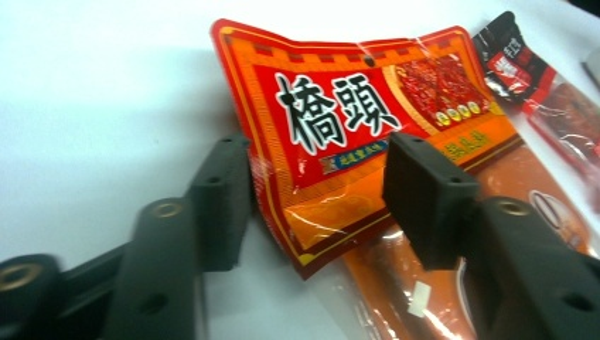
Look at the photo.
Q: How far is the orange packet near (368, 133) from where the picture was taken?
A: Approximately 12.2 cm.
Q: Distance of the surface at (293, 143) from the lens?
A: Approximately 10.3 cm.
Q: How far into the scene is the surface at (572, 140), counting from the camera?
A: Approximately 21.5 cm.
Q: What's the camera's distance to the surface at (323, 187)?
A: Approximately 10.3 cm.
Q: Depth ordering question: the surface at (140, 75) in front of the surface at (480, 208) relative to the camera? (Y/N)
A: N.
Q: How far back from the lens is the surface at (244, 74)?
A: Approximately 10.3 cm.
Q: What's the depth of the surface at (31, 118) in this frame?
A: Approximately 8.7 cm.
